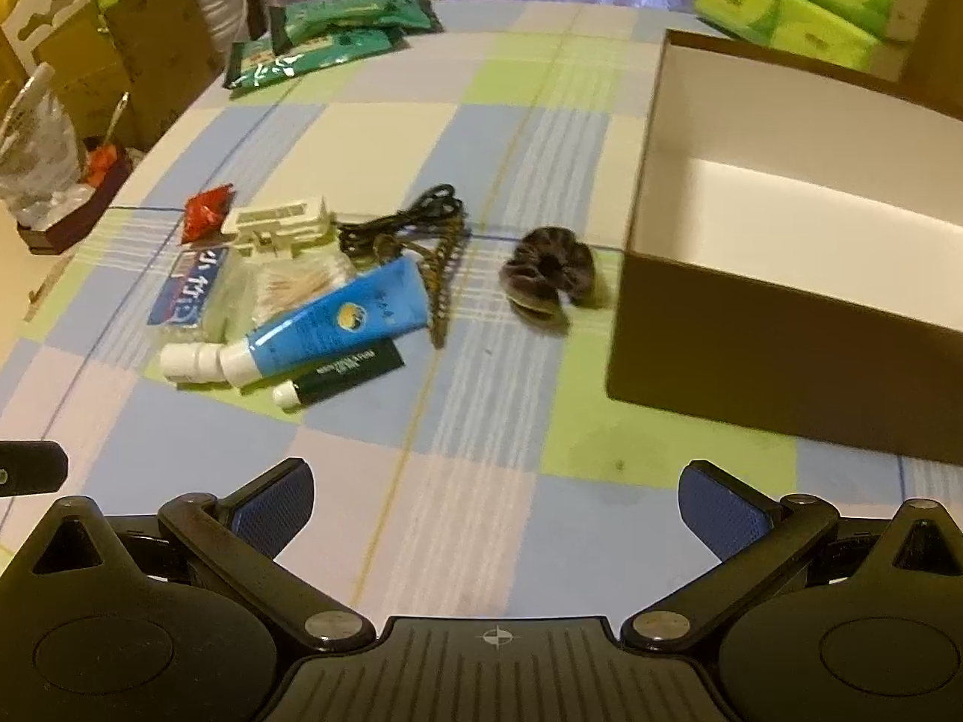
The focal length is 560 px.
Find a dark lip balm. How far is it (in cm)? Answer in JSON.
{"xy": [347, 371], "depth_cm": 33.0}
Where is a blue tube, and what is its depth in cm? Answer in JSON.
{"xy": [384, 303], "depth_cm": 35.0}
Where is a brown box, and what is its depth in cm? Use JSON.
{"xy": [844, 263], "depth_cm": 35.8}
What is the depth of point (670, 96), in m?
0.397
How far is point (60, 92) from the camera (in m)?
0.898
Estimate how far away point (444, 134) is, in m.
0.482
